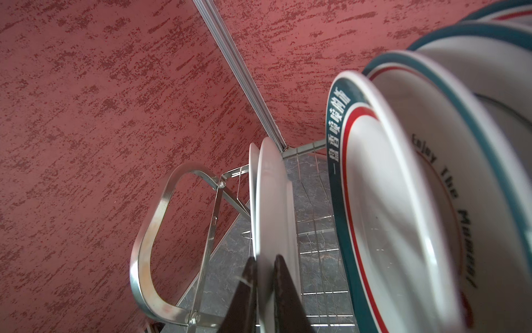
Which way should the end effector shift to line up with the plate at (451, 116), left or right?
Right.
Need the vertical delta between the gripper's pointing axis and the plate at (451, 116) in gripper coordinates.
72 millimeters up.
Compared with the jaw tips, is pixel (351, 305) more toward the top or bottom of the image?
Bottom.
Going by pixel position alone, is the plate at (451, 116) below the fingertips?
No.
